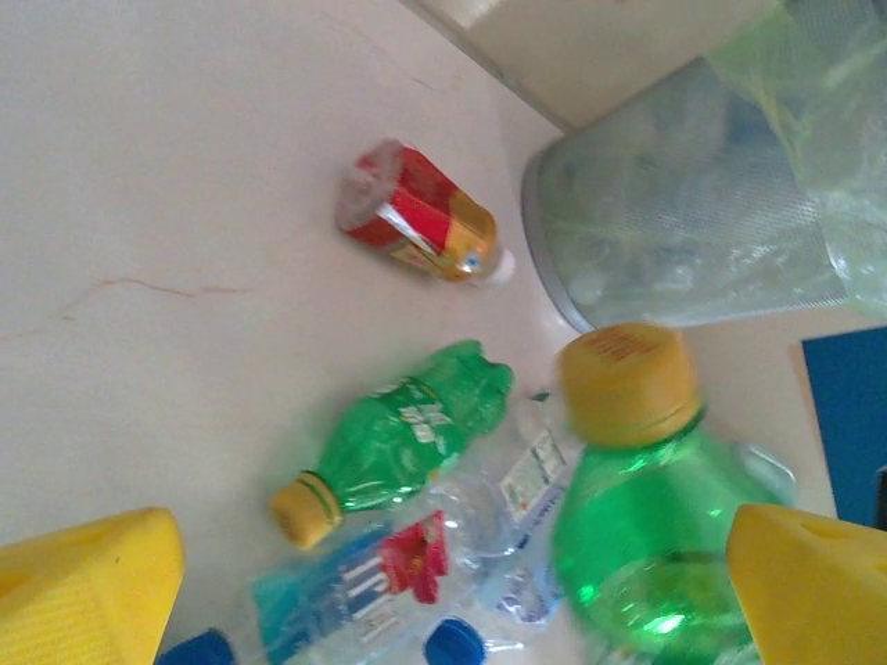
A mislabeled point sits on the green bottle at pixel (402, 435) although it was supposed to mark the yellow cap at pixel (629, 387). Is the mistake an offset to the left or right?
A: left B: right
A
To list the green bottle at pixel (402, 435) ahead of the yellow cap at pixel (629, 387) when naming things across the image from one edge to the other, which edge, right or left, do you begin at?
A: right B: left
B
